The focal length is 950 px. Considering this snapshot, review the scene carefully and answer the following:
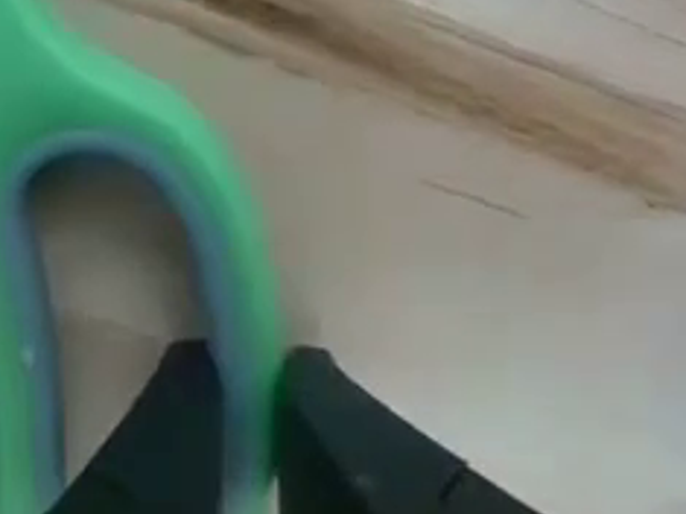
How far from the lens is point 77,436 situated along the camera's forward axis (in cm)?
10.6

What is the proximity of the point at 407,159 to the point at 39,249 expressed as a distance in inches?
1.60

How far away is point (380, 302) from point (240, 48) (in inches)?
1.31

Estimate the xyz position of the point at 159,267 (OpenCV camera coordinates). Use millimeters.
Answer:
(-20, 1, 102)

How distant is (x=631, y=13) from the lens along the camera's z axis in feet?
0.340

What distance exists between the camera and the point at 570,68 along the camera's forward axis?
105mm

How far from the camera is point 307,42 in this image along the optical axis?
0.097m

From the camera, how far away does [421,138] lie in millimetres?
104

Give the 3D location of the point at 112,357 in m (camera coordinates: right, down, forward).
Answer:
(-0.026, 0.011, 0.105)

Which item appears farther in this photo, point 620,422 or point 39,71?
point 620,422

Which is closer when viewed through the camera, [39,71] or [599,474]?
[39,71]

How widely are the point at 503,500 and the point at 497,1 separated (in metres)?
0.051

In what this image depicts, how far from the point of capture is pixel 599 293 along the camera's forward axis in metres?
0.116

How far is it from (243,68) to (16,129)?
2.4 centimetres

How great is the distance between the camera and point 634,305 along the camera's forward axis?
0.118m

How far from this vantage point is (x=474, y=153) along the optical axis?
106 millimetres

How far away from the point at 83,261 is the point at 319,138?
2.9 cm

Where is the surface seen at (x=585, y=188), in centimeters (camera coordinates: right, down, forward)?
(2.6, -0.8, 11.0)

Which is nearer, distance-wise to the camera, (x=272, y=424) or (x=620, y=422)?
(x=272, y=424)

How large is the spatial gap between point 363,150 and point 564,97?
2.2cm

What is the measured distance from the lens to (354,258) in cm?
10.9
